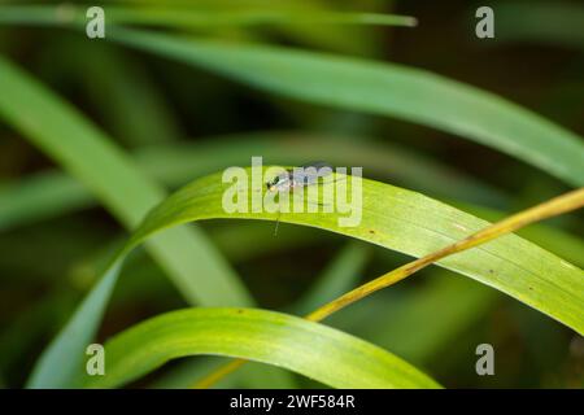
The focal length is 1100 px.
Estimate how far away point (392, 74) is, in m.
0.141
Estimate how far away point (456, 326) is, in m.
0.165
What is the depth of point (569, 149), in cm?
13.0
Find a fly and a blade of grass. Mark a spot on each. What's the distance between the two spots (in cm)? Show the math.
Fly: pixel (297, 179), depth: about 11.4 cm
Blade of grass: pixel (257, 345), depth: about 10.7 cm
Gap in the image plane: about 1.7 cm
Depth gap = 11.4 - 10.7 = 0.7 cm
Distance = sqrt(gap in the image plane^2 + depth gap^2) = sqrt(1.7^2 + 0.7^2) = 1.8 cm
